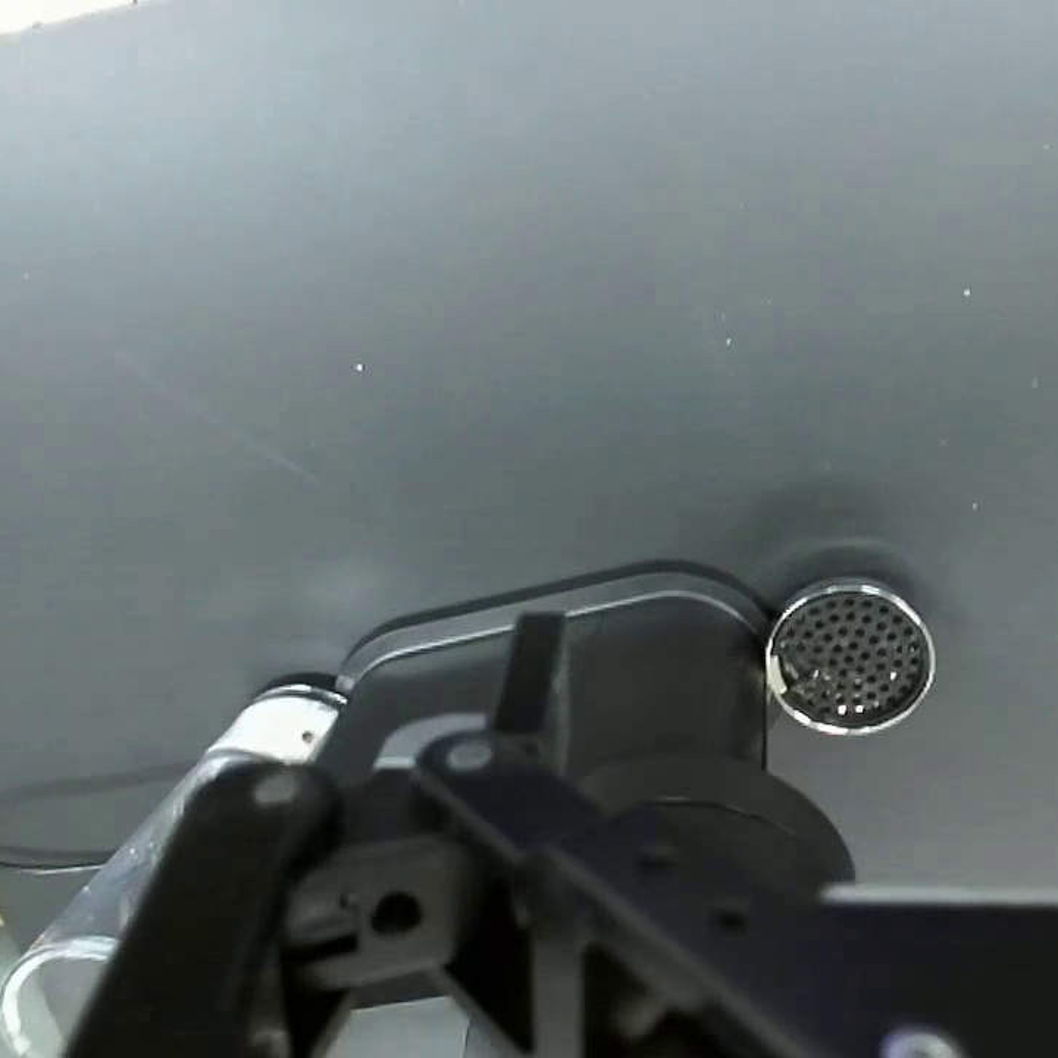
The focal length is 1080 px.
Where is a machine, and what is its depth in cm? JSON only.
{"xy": [663, 670], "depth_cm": 54.2}
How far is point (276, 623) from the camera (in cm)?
64.6
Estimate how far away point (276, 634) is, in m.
0.648
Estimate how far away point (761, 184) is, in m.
0.527
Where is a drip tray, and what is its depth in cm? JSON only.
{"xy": [851, 659], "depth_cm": 58.0}
